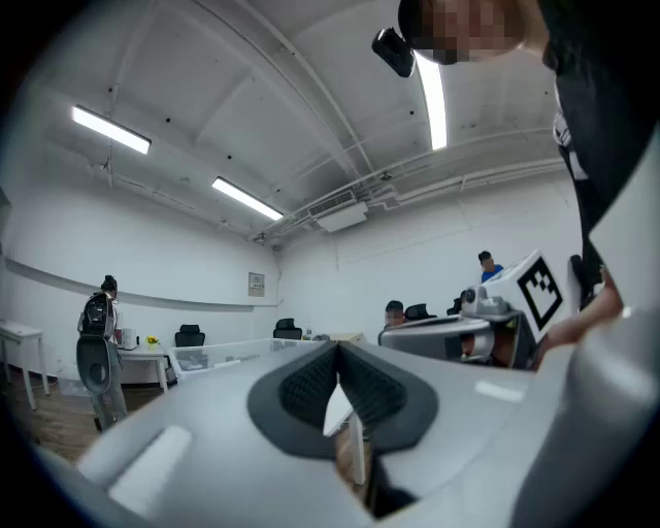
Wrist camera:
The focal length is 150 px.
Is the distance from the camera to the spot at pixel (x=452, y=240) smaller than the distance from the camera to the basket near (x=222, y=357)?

Nope.

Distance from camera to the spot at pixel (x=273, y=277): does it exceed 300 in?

Nope.

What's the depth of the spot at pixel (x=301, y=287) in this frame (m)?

It's roughly 3.62 m from the lens.

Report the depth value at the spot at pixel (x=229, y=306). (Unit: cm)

The camera is 278 cm from the spot at pixel (x=229, y=306).

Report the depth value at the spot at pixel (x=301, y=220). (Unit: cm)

Maybe 321 cm.

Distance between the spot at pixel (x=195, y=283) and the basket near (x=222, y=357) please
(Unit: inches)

It's about 99 in.

